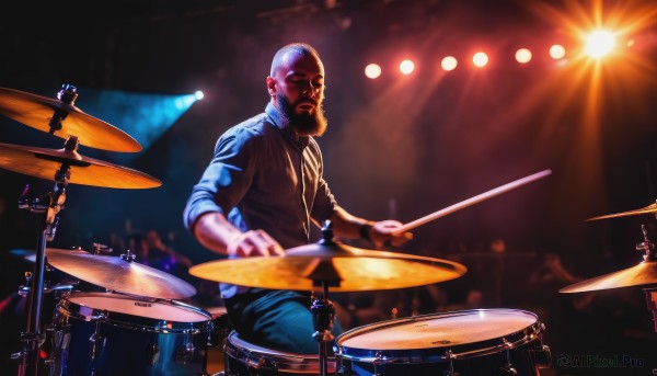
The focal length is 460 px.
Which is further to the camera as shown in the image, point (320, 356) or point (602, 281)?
point (602, 281)

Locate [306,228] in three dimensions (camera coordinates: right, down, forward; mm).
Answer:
(-101, 182, 2086)

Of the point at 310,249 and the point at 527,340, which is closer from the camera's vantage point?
the point at 310,249

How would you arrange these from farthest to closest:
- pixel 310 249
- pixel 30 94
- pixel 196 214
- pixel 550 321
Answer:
1. pixel 550 321
2. pixel 30 94
3. pixel 196 214
4. pixel 310 249

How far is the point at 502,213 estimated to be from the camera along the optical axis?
6281 millimetres

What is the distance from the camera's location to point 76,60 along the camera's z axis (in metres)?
5.88

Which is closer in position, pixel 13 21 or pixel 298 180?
pixel 298 180

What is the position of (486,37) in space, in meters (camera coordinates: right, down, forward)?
(1.93, -1.83, 5.67)

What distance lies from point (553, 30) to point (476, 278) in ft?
10.0

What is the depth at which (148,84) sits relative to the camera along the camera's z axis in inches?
241

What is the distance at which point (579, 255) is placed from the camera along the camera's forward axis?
5.85 m

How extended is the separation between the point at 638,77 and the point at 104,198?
6.77 m

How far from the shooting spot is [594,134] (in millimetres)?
5809

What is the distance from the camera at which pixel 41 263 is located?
212cm

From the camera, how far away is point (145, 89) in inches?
240

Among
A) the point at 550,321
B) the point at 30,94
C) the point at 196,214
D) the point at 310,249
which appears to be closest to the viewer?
the point at 310,249

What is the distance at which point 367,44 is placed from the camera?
19.6ft

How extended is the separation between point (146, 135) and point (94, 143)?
3.96 m

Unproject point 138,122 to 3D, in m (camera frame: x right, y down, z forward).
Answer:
(-2.50, -0.87, 6.13)

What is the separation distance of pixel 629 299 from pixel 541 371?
1.53 m

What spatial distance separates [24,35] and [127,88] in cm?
125

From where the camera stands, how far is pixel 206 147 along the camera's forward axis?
6355 mm

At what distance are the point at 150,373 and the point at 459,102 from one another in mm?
5101
